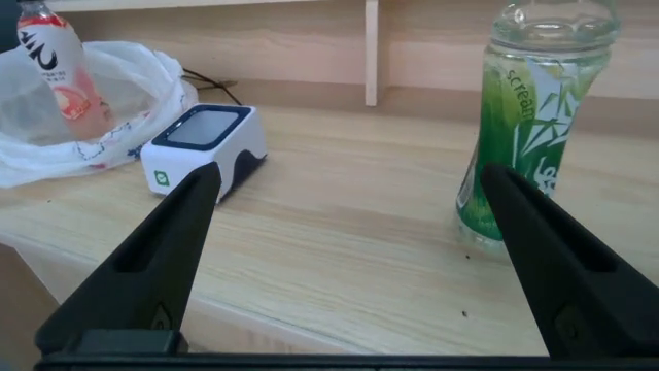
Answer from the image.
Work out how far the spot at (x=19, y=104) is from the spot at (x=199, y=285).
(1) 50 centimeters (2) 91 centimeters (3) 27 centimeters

(1)

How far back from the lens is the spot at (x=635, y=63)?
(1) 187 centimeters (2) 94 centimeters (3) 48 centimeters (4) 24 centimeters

(3)

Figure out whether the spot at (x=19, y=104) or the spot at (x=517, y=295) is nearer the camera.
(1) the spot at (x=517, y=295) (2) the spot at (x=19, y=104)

(1)

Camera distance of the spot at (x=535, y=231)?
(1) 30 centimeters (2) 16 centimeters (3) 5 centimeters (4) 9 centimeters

(4)

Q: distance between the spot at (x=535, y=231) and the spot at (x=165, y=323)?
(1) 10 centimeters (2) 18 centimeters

(1)

